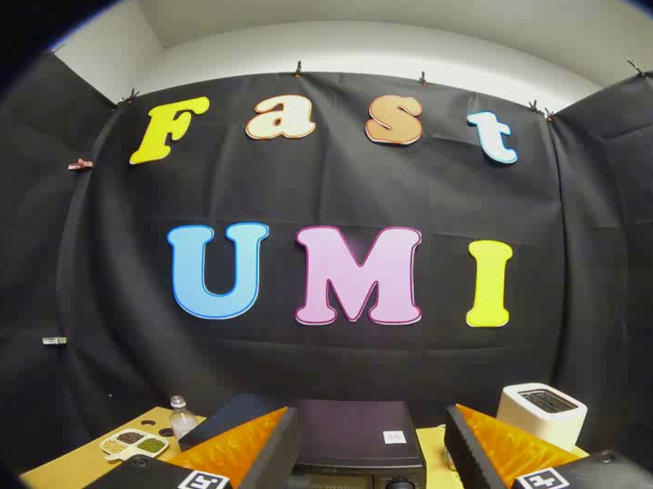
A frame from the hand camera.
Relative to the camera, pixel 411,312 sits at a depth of 805 millimetres.
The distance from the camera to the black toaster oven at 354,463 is 258 millimetres.
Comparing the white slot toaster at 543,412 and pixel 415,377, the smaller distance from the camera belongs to the white slot toaster at 543,412.
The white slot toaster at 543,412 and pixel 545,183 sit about 962 millimetres from each other.
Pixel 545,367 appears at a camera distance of 746 millimetres.
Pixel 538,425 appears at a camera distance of 331 millimetres.
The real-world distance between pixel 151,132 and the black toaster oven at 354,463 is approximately 1295 millimetres.
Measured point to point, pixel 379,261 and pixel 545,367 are 727 millimetres apart.
